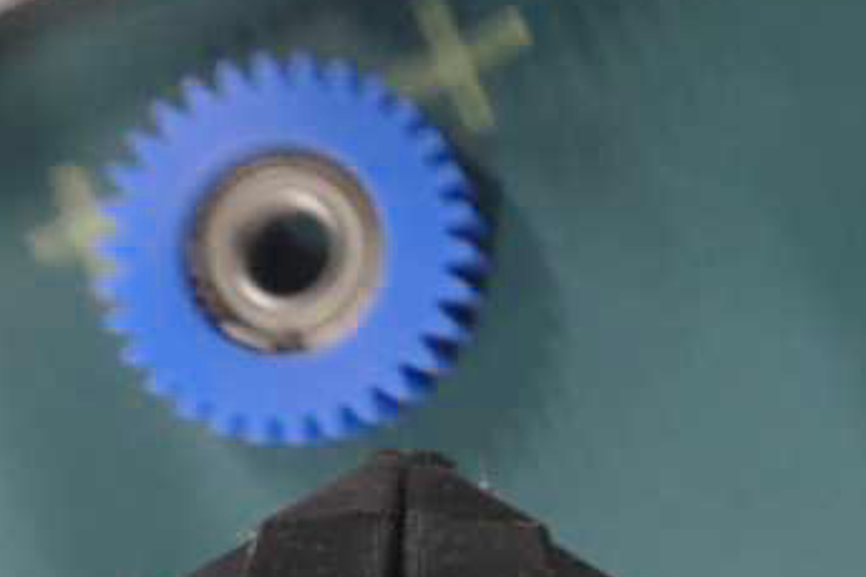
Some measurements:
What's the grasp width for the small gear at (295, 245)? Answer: About 6.3 centimetres across.
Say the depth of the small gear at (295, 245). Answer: The depth is 27.4 centimetres.
